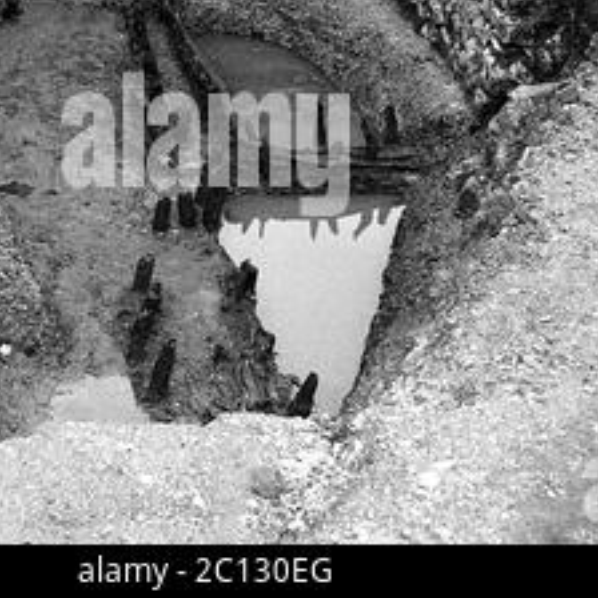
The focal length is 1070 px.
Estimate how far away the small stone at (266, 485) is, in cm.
437.5
